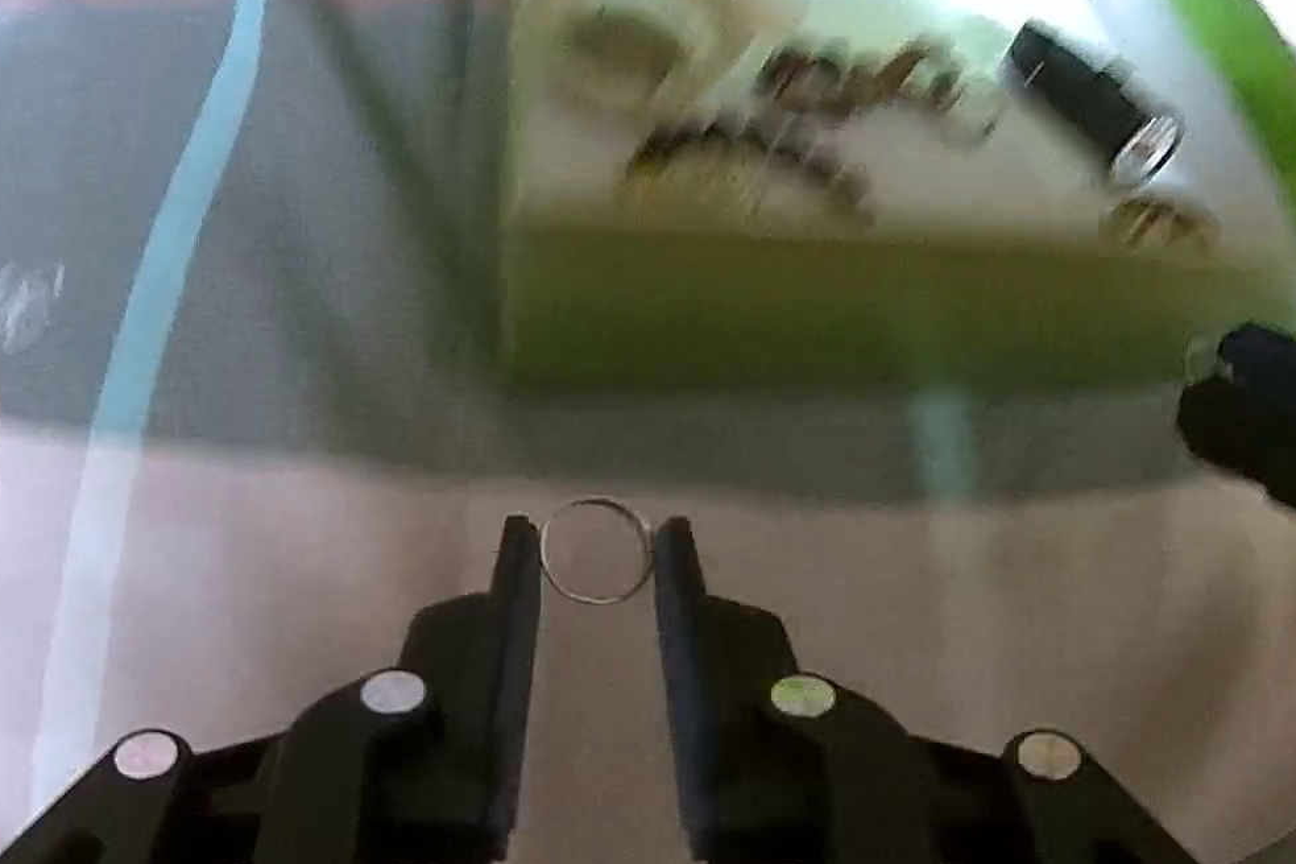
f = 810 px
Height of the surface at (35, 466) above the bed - 0.00 meters.
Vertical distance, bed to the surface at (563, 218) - 0.07 meters.
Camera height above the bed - 0.17 meters.
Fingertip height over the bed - 0.04 meters.
